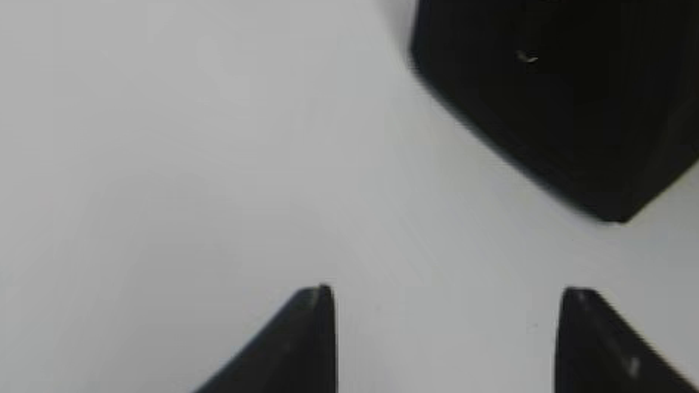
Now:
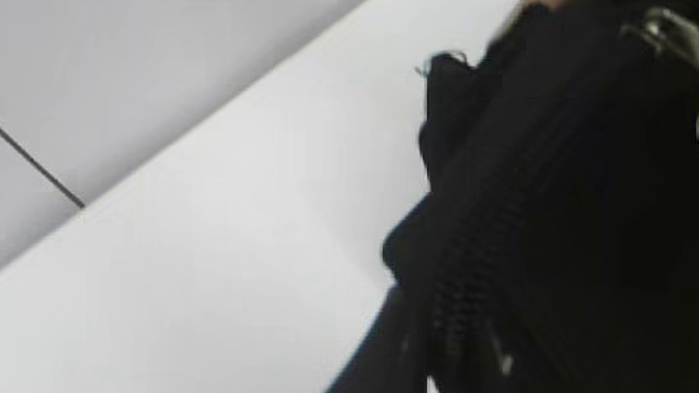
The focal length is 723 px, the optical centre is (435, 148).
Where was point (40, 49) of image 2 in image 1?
out of view
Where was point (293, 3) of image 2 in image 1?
out of view
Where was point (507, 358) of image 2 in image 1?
on the gripper
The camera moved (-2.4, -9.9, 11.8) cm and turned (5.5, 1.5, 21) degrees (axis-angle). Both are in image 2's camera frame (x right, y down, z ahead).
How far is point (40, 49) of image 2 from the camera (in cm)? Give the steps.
Match in image 1: out of view, so can't triangulate
Depth: about 40.4 cm
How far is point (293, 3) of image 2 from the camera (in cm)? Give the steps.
Match in image 1: out of view, so can't triangulate
Depth: about 51.0 cm
